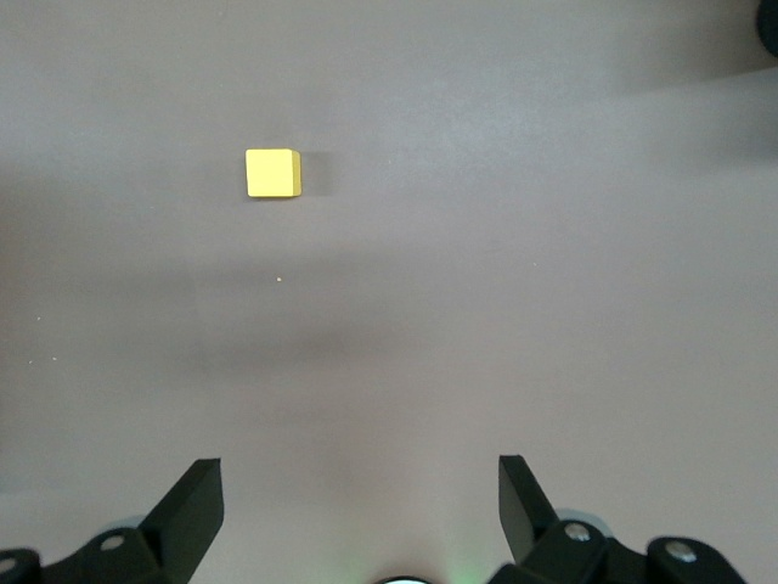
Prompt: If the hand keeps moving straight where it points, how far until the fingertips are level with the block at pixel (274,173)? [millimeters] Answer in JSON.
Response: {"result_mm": 347}

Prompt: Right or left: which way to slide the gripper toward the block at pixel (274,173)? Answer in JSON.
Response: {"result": "left"}

